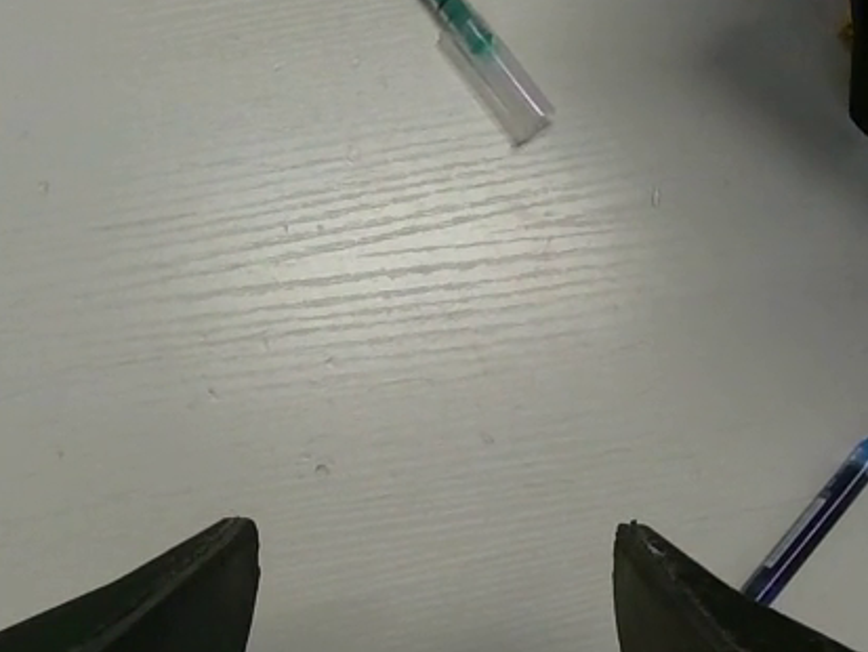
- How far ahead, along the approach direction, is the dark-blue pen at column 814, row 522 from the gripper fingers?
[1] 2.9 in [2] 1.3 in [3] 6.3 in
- 1
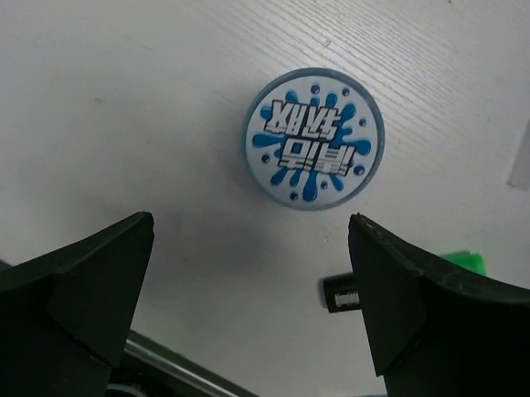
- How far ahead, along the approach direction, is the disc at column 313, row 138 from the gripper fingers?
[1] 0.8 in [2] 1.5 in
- 2
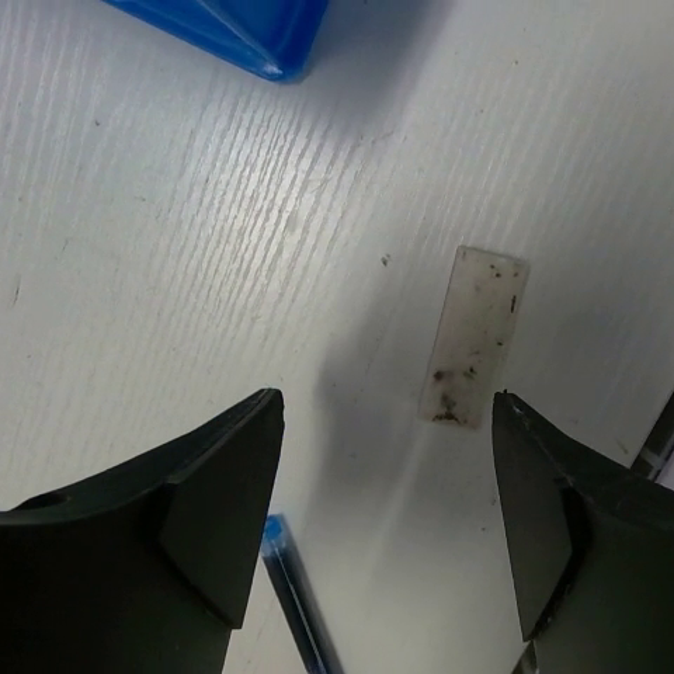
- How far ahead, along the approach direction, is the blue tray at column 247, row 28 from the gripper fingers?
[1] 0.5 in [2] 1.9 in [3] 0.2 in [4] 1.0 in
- 2
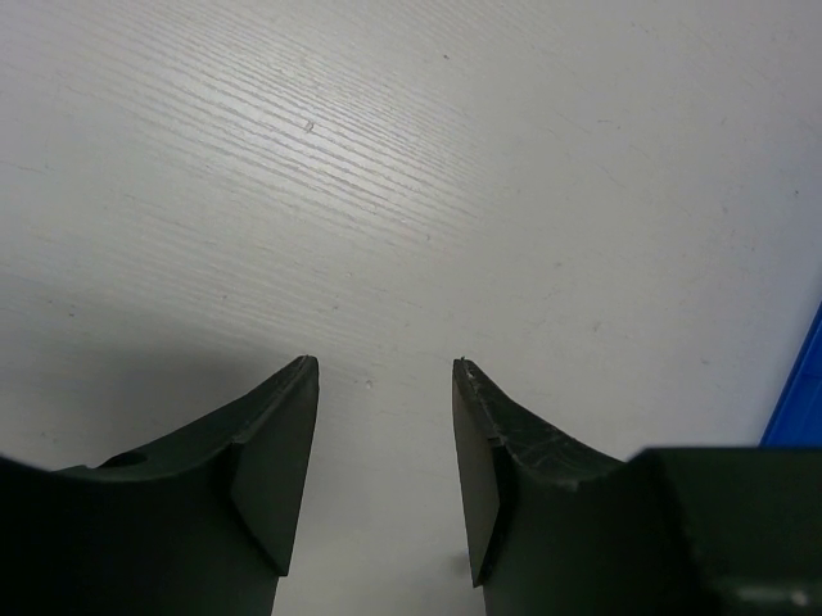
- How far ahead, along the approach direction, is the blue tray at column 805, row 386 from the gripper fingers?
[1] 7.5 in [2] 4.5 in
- 2
